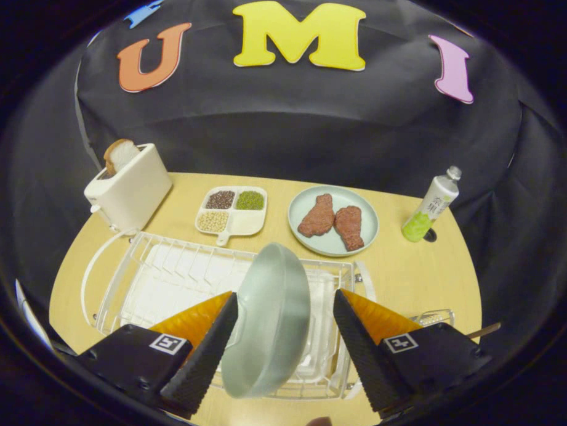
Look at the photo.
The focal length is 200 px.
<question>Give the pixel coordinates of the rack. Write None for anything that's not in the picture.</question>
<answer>146,286</answer>
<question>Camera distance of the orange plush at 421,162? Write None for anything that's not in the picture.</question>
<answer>None</answer>
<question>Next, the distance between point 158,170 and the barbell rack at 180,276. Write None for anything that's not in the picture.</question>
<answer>None</answer>
